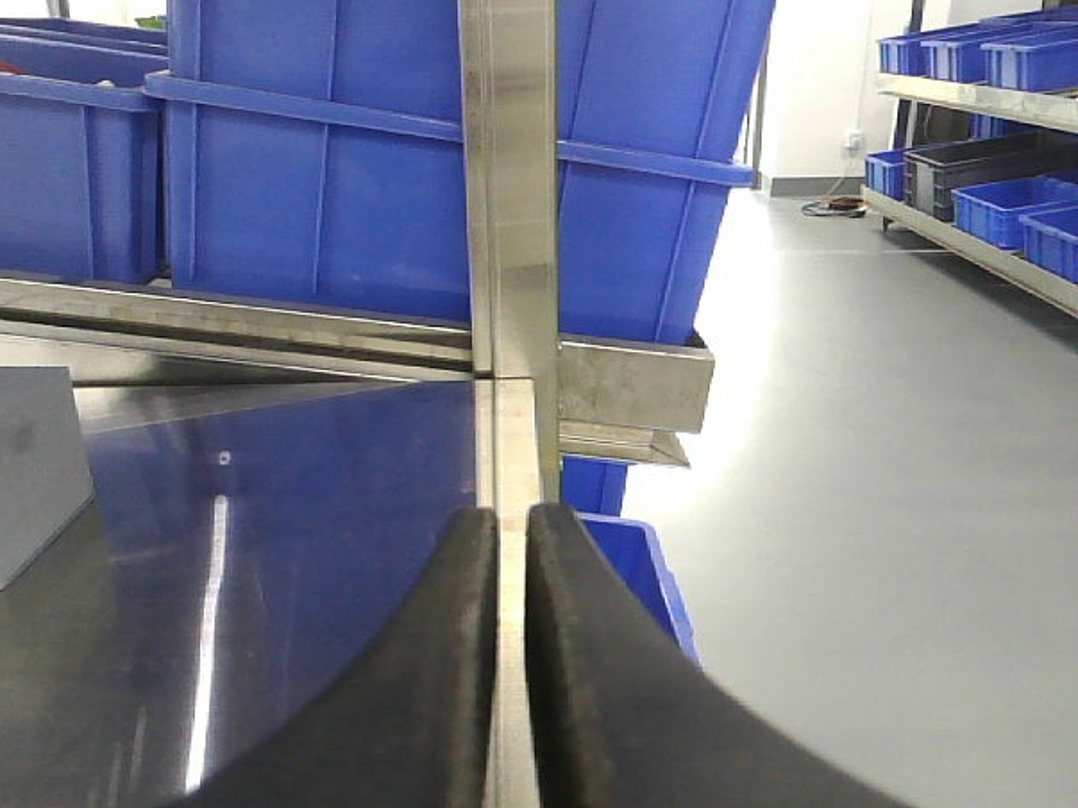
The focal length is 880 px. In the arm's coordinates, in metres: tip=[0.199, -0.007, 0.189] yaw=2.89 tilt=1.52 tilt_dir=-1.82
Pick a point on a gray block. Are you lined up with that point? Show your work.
Gray block: at (11, 467)
Spot straight below the gripper: below the image
Gap right in the image ≈ -0.236 m
Gap up in the image ≈ 0.277 m
Image right, in the arm's axes = (cos(yaw), sin(yaw)) = (cos(2.89), sin(2.89)) = (-0.969, 0.249)
Image up, in the arm's axes = (-sin(yaw), cos(yaw)) = (-0.249, -0.969)
Move = gap right × image right + gap up × image up = -0.236 × (-0.969, 0.249) + 0.277 × (-0.249, -0.969) = (0.160, -0.327) m
Target = tip + move = (0.199, -0.007) + (0.160, -0.327) = (0.359, -0.334) m
Length of the move = √(0.160² + (-0.327)²) = 0.364 m
Lined up (within 0.02 m)? 0.364 ≥ 0.02, so no
